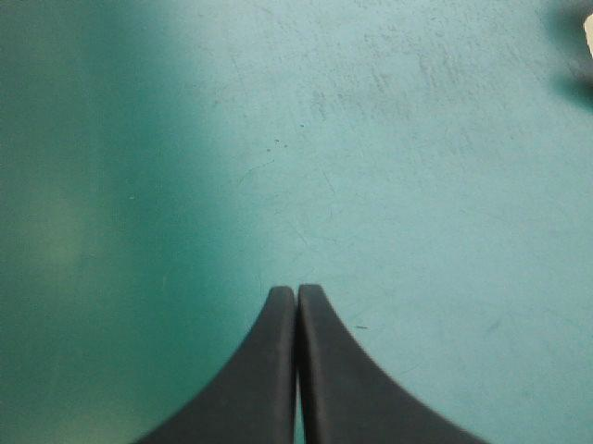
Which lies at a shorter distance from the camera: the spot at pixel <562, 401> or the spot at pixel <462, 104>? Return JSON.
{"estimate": "spot at pixel <562, 401>"}

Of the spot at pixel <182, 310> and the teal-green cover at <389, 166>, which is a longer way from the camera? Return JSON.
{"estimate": "teal-green cover at <389, 166>"}

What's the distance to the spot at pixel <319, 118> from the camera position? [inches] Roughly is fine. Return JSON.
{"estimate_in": 18}

